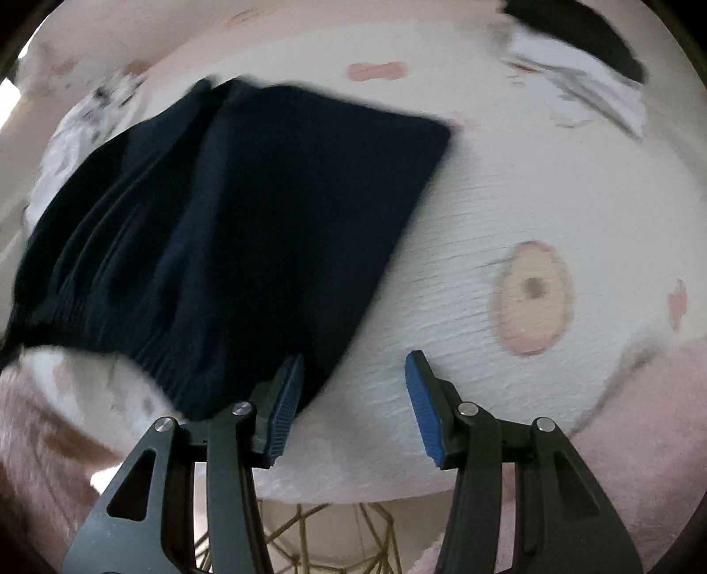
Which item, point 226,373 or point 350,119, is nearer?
point 226,373

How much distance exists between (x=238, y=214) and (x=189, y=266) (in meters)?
0.039

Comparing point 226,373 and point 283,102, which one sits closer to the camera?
point 226,373

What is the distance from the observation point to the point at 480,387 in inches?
5.05

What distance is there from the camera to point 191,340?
0.393ft

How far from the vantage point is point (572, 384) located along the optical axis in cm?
12.0

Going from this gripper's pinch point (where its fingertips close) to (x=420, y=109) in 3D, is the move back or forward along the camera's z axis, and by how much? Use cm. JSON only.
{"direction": "forward", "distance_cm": 4.9}

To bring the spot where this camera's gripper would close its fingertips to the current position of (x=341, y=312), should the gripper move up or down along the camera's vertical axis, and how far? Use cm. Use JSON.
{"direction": "up", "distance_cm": 2.7}

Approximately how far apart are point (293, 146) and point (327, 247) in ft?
0.223

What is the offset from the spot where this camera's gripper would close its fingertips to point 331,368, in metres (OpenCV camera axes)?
(-0.013, 0.000, 0.001)

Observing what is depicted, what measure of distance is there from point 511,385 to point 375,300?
0.090m

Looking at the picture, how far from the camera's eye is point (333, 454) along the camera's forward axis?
5.05 inches

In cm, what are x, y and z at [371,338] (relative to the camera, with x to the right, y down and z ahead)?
(0.9, 2.3, 13.5)

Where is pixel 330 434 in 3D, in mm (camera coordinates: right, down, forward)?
(-13, 75, 131)

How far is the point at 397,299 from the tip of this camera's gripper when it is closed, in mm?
41

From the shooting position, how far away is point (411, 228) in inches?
5.73

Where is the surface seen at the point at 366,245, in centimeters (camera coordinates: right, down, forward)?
(0.6, -2.4, 13.5)

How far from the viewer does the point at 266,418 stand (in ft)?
0.228

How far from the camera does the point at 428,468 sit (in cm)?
12.1

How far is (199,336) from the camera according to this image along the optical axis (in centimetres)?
11.9

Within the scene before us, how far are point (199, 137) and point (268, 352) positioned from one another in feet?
0.518

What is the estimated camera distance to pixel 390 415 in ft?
0.428

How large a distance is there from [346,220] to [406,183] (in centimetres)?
4.1

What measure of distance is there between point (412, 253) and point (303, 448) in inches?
4.83
